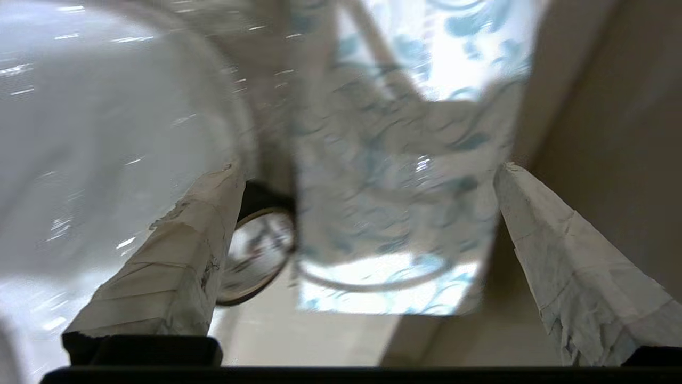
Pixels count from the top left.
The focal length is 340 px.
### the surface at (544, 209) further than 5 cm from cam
yep

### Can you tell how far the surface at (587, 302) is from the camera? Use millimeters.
79

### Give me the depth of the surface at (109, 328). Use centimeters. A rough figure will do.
7

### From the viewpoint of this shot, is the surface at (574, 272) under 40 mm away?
nope

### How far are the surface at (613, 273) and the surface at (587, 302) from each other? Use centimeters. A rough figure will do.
1

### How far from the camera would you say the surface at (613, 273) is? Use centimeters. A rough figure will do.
8

